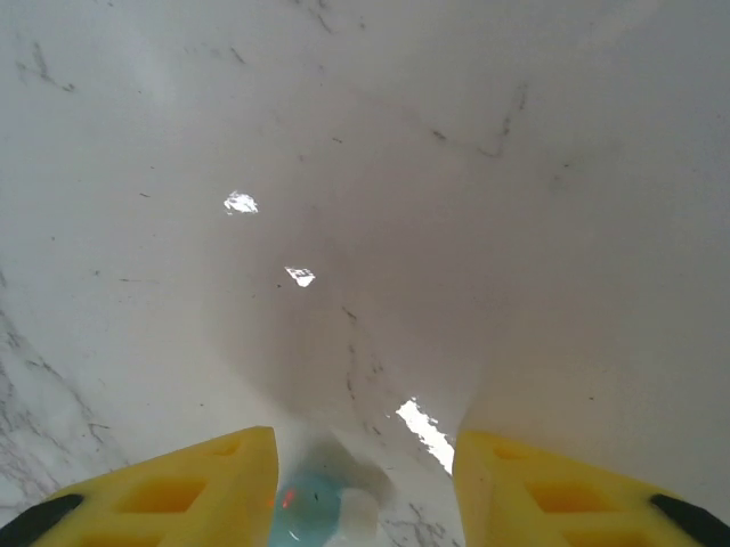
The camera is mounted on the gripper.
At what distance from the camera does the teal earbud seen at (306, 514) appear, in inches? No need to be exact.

The teal earbud seen at (306, 514) has a depth from the camera of 4in.

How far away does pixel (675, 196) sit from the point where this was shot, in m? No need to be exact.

Pixel (675, 196) sits 0.07m from the camera.

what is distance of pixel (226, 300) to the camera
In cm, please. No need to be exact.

Seen from the camera, pixel (226, 300) lies at a depth of 10cm.

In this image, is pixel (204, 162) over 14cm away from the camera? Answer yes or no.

no

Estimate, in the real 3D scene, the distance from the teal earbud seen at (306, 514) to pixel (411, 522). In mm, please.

The distance separating the teal earbud seen at (306, 514) and pixel (411, 522) is roughly 25mm.

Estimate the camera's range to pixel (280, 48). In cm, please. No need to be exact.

From where the picture was taken, pixel (280, 48) is about 8cm away.

